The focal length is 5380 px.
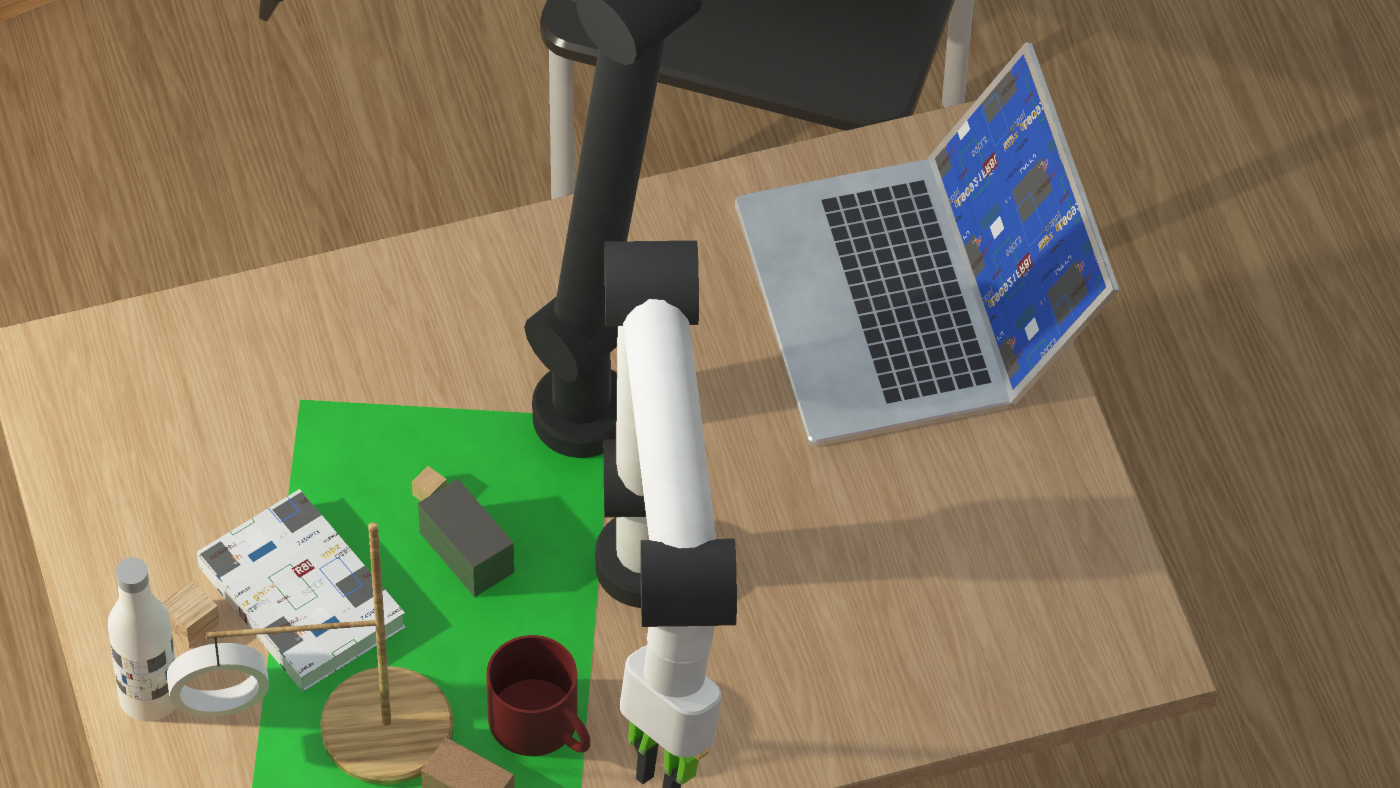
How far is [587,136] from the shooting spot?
5.006 meters

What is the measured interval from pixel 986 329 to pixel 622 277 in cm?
85.4

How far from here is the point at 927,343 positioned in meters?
5.525

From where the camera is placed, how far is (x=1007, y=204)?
552.7 centimetres

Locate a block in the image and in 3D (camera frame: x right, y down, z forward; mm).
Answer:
(427, 483), at (-274, 90, 5407)

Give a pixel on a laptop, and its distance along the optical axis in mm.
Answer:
(932, 270), 5576 mm

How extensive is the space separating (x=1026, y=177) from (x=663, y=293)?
0.835m

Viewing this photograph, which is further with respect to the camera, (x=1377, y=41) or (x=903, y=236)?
(x=1377, y=41)

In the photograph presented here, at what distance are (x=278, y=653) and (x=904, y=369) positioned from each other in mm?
716

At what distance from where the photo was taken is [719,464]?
5.454 m

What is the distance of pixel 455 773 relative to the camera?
17.060 ft

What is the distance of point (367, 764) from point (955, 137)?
0.943 meters

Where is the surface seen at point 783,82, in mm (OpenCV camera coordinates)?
(94, -351, 6068)

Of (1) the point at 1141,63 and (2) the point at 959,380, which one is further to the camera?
(1) the point at 1141,63

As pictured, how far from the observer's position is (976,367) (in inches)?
216.89

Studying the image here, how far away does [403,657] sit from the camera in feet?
17.459

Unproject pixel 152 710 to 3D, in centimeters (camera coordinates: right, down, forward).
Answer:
(-53.5, 30.9, 526.1)

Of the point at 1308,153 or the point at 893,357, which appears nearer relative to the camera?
the point at 893,357

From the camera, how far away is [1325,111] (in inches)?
261.06
